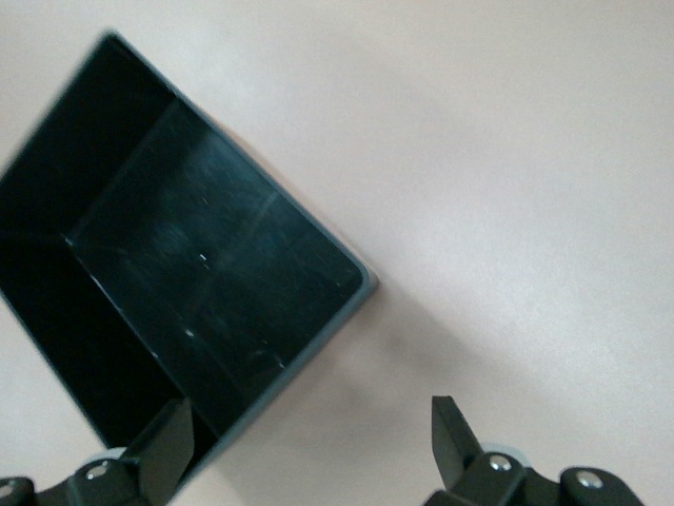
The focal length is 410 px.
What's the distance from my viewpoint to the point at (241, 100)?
Approx. 17 in
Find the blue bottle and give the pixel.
I can't spot any blue bottle.
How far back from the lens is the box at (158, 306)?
Approx. 17 in
